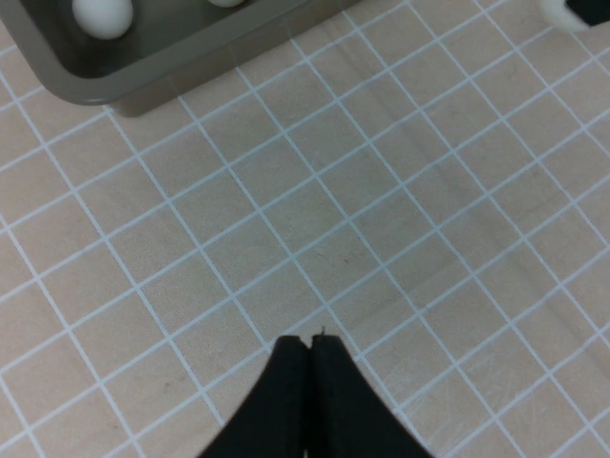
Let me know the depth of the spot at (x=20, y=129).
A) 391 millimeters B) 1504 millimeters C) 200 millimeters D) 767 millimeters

A

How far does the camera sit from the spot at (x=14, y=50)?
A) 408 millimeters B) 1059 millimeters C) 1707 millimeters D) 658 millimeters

A

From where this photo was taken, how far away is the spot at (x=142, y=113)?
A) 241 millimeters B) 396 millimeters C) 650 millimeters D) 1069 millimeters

B

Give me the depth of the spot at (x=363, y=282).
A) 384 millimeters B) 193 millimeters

A

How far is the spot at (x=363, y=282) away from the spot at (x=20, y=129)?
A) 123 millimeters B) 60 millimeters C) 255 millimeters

C

